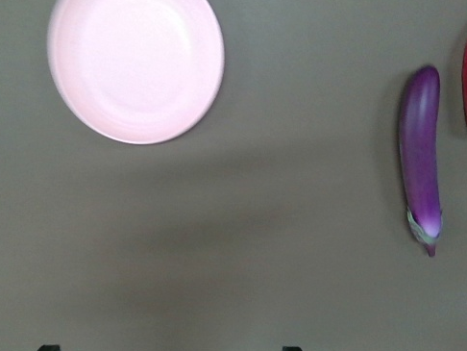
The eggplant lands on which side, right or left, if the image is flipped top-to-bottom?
right
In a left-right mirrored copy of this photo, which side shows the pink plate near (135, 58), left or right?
right
